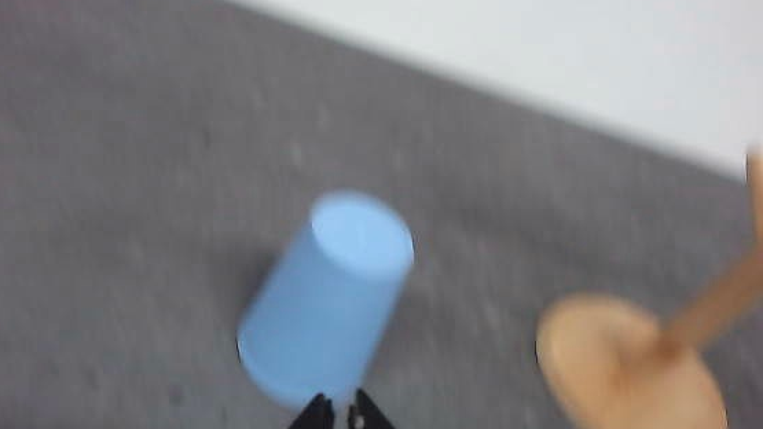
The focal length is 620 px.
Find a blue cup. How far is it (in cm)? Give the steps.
Pixel: (315, 322)
Edge pixels: (268, 275), (386, 326)
Size in the image = √((386 − 268)² + (326 − 275)²) = 129 px
True size ≈ 7.3 cm
Distance = focal length × true size ÷ size in the image = 620 × 7.3 ÷ 129 = 35.1 cm
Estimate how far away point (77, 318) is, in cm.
36.2
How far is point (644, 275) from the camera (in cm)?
58.8
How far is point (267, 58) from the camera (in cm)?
63.3
